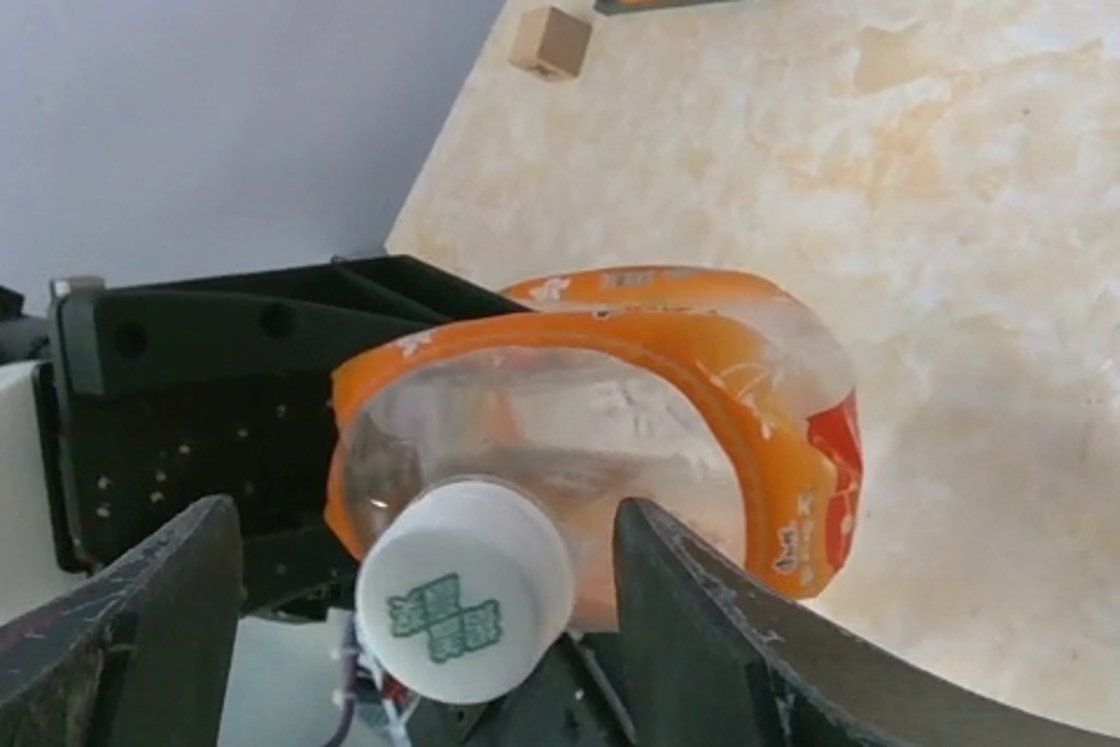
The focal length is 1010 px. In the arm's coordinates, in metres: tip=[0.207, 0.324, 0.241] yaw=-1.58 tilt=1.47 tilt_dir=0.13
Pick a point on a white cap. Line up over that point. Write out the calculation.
White cap: at (465, 577)
Going straight down, the gripper lands at: (428, 514)
Error right in the image ~ 0.002 m
Error up in the image ~ -0.009 m
Image right, in the arm's axes = (cos(yaw), sin(yaw)) = (cos(-1.58), sin(-1.58)) = (-0.009, -1.000)
Image up, in the arm's axes = (-sin(yaw), cos(yaw)) = (1.000, -0.009)
Move = error right * image right + error up * image up = 0.002 * (-0.009, -1.000) + (-0.009) * (1.000, -0.009) = (-0.009, -0.002) m
New position = tip + move = (0.207, 0.324) + (-0.009, -0.002) = (0.198, 0.322) m
Length of the move = sqrt((-0.009)**2 + (-0.002)**2) = 0.009 m
Lined up before moving (within 0.02 m)? 0.009 < 0.02, so yes
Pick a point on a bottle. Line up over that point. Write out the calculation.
Bottle: at (656, 391)
Going straight down, the gripper lands at: (428, 514)
Error right in the image ~ 0.008 m
Error up in the image ~ 0.032 m
Image right, in the arm's axes = (cos(yaw), sin(yaw)) = (cos(-1.58), sin(-1.58)) = (-0.009, -1.000)
Image up, in the arm's axes = (-sin(yaw), cos(yaw)) = (1.000, -0.009)
Move = error right * image right + error up * image up = 0.008 * (-0.009, -1.000) + 0.032 * (1.000, -0.009) = (0.032, -0.008) m
New position = tip + move = (0.207, 0.324) + (0.032, -0.008) = (0.239, 0.316) m
Length of the move = sqrt(0.032**2 + (-0.008)**2) = 0.033 m
Lined up before moving (within 0.02 m)? 0.033 >= 0.02, so no
